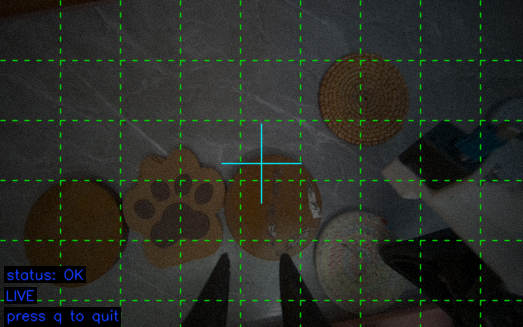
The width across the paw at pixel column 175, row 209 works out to 11.5 centimeters.
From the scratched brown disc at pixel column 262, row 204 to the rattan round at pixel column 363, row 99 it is 17.0 centimeters.
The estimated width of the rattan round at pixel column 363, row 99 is 10.9 centimeters.
